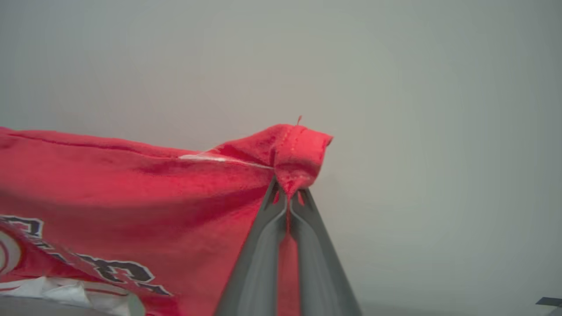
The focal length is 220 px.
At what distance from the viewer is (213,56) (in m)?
0.209

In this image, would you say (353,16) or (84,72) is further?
(84,72)

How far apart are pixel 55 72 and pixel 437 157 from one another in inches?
18.02

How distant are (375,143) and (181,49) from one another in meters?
0.219

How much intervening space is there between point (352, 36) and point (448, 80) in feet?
0.308

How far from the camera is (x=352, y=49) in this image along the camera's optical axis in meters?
0.187

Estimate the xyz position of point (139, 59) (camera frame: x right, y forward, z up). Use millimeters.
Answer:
(-148, 223, 103)

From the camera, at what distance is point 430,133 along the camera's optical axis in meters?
0.211

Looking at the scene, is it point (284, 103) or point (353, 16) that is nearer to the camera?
point (353, 16)

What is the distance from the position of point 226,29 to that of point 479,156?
0.929 feet

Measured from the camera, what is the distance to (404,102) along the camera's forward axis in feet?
0.657

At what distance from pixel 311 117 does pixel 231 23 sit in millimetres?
115

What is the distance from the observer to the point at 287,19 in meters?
0.185

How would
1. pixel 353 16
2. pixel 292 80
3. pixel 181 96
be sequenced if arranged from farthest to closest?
pixel 181 96, pixel 292 80, pixel 353 16

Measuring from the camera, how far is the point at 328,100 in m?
0.211

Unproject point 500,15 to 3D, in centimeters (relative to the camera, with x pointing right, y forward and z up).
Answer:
(17.6, 15.8, 11.2)

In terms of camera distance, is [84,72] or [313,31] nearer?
[313,31]

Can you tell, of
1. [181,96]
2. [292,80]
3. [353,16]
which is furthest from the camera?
[181,96]

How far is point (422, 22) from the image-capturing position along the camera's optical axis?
6.66 inches

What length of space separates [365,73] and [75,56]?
31.5cm

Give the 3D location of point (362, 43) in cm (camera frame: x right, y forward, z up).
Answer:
(7.2, 18.4, 9.8)

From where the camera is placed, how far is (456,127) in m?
0.203

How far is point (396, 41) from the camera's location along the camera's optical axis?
0.587 ft
